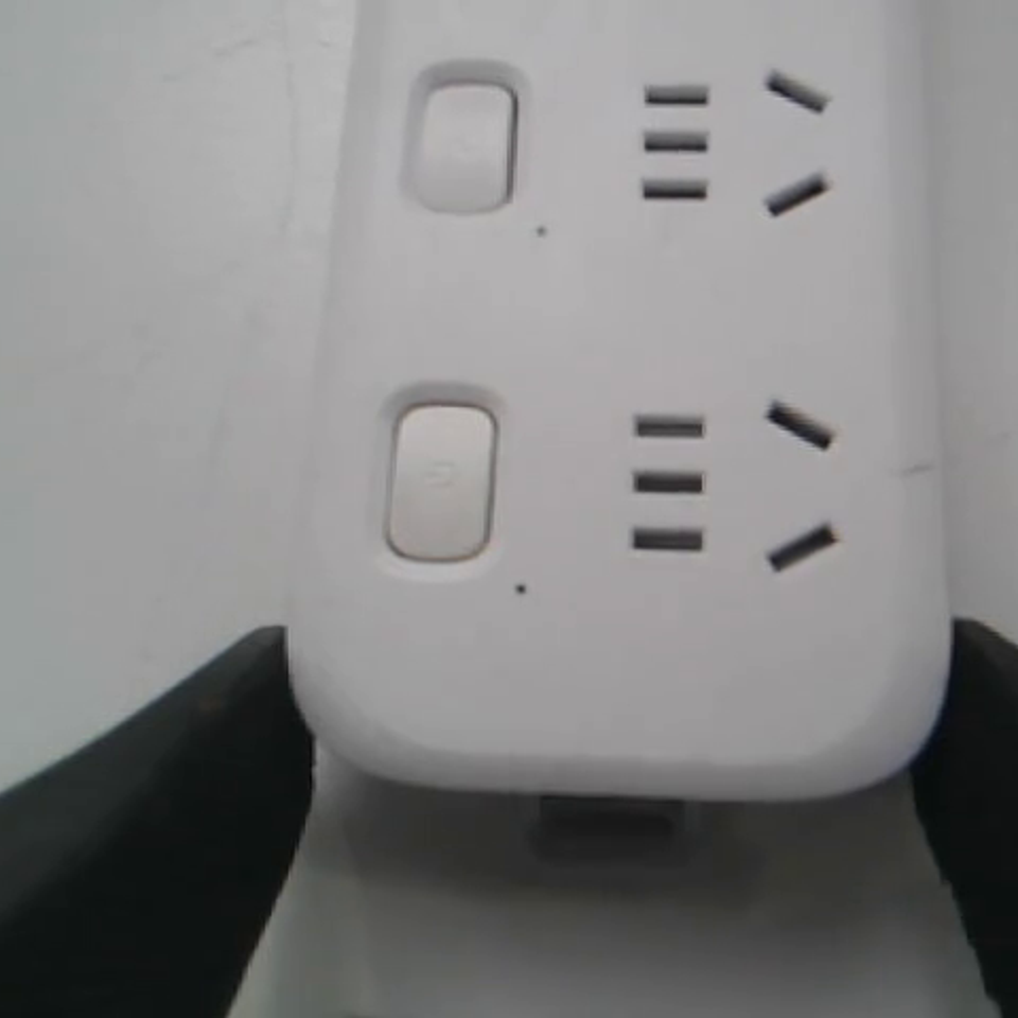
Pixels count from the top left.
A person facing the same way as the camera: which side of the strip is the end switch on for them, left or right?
Left
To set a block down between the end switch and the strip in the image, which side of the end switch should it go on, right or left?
Right
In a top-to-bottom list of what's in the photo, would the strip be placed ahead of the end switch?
Yes
